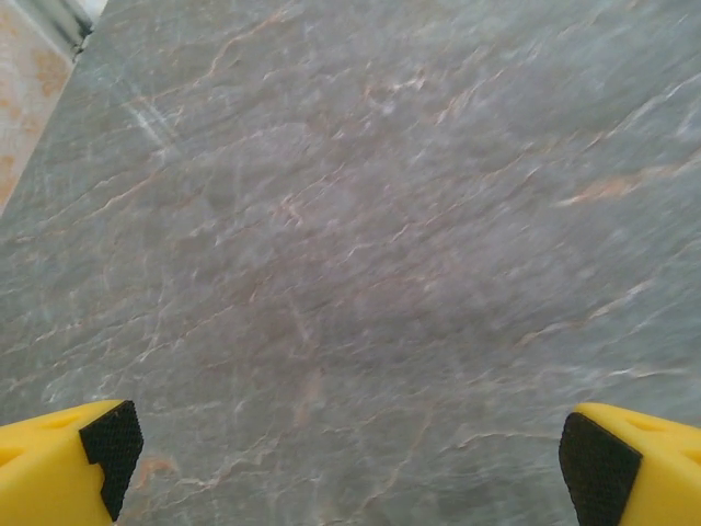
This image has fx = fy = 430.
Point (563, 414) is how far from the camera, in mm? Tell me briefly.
158 mm.
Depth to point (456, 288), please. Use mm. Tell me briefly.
Roughly 192 mm from the viewpoint.
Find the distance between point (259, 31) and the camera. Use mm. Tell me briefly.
331 mm or so.
